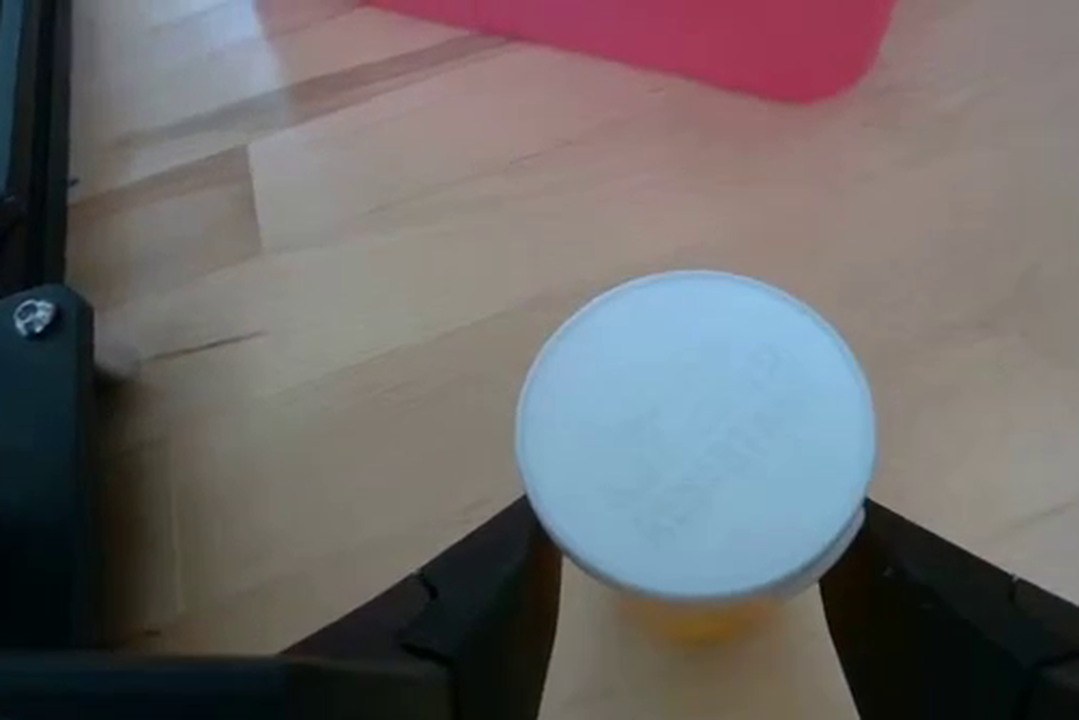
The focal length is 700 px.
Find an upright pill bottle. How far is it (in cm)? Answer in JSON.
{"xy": [693, 439], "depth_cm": 8.0}
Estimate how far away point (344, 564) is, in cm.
14.9
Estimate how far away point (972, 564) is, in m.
0.076
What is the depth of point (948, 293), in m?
0.162
